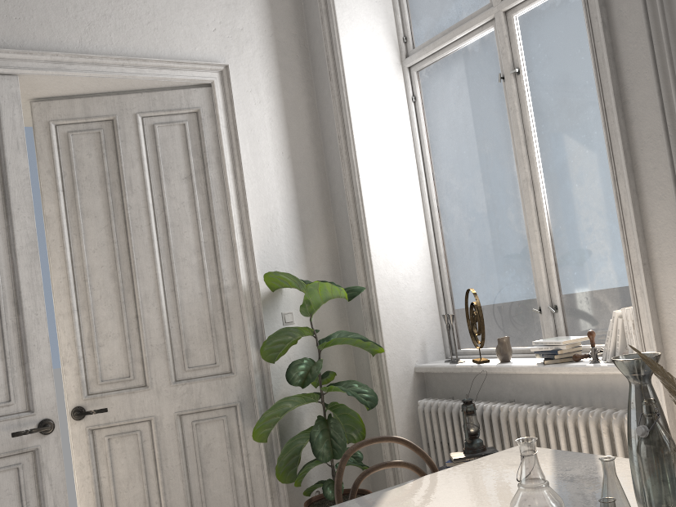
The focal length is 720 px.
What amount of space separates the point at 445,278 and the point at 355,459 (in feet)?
4.24

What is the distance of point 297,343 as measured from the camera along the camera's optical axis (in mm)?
4482

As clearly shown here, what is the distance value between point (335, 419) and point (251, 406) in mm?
599

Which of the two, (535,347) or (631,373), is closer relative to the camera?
(631,373)

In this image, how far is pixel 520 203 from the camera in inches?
158

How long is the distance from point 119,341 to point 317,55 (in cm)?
218

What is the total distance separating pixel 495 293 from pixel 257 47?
84.2 inches

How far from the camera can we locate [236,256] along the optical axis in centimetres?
434

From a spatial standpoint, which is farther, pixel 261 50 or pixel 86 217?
pixel 261 50

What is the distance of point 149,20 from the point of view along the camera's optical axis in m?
4.26

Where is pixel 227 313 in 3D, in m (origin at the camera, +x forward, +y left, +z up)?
(4.31, 0.65, -0.36)

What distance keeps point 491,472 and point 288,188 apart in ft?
8.68

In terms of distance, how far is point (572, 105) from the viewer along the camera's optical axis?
12.0ft

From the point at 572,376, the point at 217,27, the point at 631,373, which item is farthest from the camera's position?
the point at 217,27

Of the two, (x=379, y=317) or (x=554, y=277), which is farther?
(x=379, y=317)

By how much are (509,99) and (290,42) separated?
5.15 feet

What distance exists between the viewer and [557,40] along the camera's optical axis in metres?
3.71

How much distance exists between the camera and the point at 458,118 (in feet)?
14.4

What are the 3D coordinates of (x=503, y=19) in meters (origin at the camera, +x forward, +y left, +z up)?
(3.95, -0.91, 1.28)

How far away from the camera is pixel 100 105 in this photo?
4.32 m

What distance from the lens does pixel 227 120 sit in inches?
174

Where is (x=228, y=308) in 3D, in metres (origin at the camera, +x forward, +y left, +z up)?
(4.32, 0.65, -0.33)

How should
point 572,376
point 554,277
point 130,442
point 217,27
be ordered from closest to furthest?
1. point 572,376
2. point 554,277
3. point 130,442
4. point 217,27
